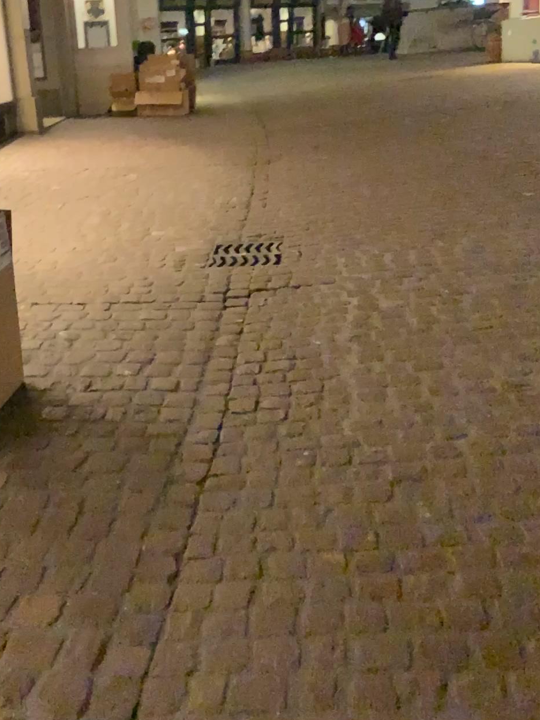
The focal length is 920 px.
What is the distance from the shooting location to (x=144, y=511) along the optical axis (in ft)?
8.06

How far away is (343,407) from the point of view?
2931 mm

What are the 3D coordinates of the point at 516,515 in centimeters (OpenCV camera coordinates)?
(59, 37, 227)

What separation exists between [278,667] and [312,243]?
3.03 meters

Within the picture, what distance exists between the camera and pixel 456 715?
1.71 meters

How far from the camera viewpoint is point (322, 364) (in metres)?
3.25

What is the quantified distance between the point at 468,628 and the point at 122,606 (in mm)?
752

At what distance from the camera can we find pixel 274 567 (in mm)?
2186

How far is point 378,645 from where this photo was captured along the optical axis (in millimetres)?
1895

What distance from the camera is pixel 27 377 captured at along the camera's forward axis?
3260mm

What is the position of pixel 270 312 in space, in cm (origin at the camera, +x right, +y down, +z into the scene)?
(0, -20, 376)

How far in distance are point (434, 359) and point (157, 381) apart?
0.96 meters

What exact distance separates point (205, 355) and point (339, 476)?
1015 millimetres

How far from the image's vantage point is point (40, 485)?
8.48 ft

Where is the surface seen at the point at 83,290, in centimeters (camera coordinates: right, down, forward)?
(-84, -31, 410)

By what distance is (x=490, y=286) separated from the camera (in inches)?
151
